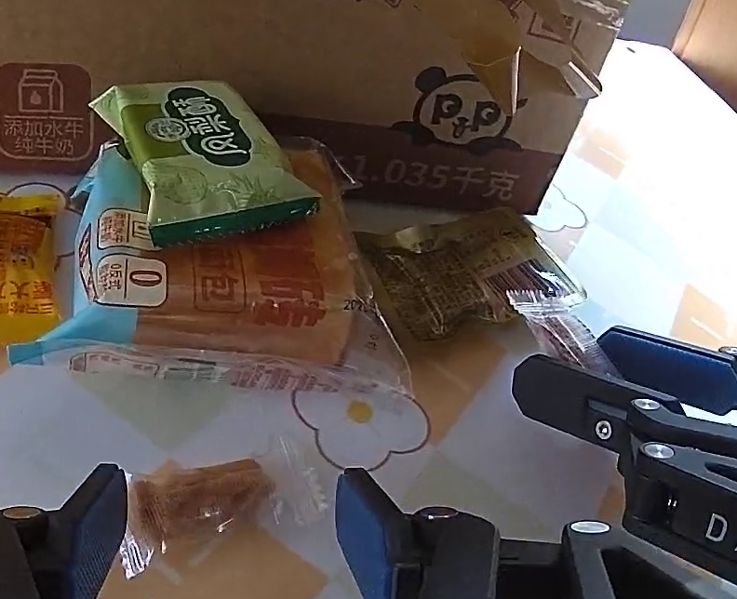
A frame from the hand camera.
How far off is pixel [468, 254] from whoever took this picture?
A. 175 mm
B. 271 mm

B

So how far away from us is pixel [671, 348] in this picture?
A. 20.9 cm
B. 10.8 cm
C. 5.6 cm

A

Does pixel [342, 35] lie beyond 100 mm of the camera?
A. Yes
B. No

A

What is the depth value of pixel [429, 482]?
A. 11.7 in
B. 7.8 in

B

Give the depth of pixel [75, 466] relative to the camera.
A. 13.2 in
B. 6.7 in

B

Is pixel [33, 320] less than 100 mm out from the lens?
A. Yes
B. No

B

